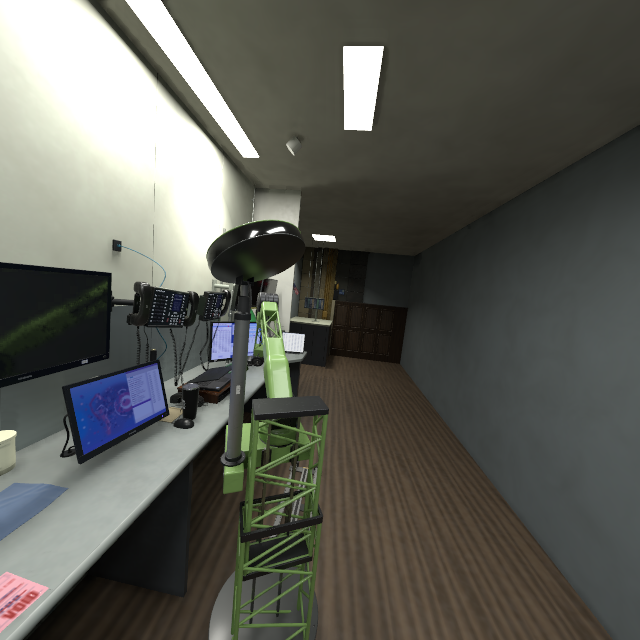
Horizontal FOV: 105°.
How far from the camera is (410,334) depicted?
20.062 feet

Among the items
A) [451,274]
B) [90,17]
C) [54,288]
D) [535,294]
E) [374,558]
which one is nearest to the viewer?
[54,288]

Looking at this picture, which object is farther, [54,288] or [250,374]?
[250,374]

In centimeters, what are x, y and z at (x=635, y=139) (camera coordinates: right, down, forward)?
(199.3, -114.0, 153.3)

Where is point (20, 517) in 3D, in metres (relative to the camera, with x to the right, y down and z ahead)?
(-0.943, 0.622, 0.764)

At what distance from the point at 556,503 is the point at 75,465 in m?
2.940

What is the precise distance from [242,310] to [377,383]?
15.363 ft

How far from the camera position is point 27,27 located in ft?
3.012

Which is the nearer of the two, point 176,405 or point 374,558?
point 176,405

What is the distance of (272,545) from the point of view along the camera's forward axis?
1019 mm

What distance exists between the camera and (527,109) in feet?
4.900

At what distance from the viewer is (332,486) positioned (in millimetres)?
2238

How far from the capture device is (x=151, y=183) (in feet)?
5.061

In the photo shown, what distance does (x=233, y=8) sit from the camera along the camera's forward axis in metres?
1.109

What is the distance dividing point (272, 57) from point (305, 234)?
409.3cm

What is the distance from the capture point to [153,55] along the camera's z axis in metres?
1.388

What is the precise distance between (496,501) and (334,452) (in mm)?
1565

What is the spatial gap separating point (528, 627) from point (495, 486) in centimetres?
121.4

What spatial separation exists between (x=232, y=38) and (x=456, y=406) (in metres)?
4.156

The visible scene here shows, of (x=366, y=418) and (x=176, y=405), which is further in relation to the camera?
(x=366, y=418)

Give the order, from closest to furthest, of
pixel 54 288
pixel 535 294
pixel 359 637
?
pixel 54 288 < pixel 359 637 < pixel 535 294

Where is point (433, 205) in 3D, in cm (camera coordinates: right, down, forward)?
(144.6, -145.9, 309.1)

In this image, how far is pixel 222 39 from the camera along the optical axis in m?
1.256
